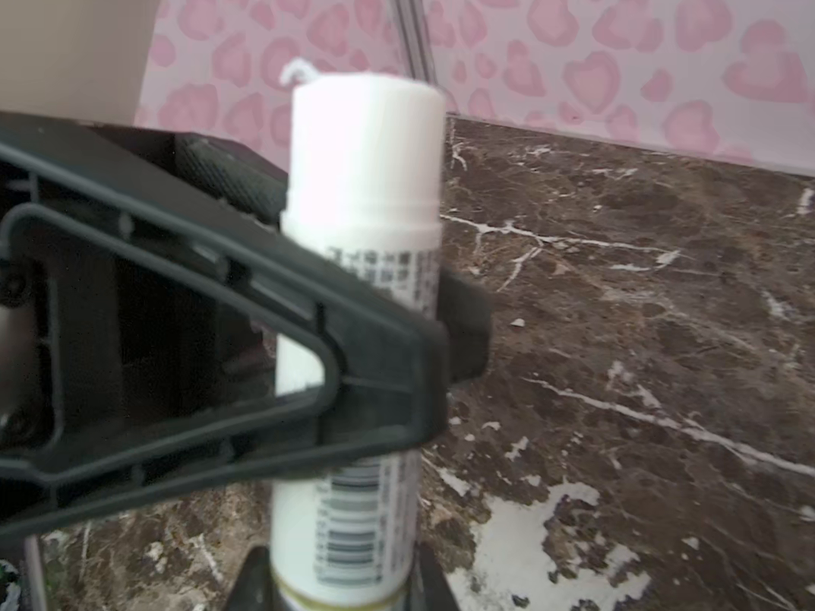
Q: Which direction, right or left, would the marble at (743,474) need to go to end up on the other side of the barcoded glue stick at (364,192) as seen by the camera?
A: left
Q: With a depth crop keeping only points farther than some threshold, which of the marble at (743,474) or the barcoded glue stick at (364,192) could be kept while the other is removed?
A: the marble
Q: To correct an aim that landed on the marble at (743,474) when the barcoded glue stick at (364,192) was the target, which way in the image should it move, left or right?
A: left
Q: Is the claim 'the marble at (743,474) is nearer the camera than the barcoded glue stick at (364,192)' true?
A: no
